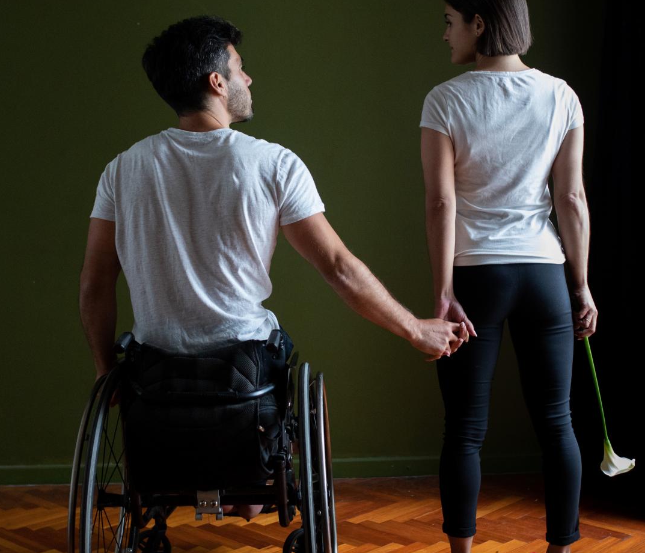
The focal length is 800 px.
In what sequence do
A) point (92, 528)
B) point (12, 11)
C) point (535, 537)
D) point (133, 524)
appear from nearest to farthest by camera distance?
point (92, 528), point (133, 524), point (535, 537), point (12, 11)

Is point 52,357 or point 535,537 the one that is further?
point 52,357

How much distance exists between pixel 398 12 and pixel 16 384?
1.97 meters

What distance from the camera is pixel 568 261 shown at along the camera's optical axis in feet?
6.49

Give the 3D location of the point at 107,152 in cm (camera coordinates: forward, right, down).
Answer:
(291, -78, -45)

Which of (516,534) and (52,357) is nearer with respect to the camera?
(516,534)

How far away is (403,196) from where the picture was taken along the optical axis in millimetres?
2985

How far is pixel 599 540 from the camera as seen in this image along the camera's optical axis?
234 cm

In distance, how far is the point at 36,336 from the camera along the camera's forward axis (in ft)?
9.66

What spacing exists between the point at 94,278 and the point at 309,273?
4.35ft

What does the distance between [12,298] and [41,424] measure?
0.48 meters

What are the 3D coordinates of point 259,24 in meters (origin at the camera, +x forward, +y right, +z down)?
(2.92, -0.23, -0.92)

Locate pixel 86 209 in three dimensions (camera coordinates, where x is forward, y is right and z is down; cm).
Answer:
(291, -86, -24)

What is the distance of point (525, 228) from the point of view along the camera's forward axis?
73.5 inches

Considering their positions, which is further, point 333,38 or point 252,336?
point 333,38

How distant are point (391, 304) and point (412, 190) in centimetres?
135

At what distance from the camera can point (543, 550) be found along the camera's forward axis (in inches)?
89.1

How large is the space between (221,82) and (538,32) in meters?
1.71

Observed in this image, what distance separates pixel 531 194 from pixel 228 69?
0.75 meters

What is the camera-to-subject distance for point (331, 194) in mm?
2972

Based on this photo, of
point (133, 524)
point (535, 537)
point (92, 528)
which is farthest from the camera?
point (535, 537)

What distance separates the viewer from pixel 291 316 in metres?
3.01

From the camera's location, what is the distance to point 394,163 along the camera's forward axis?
2975 mm
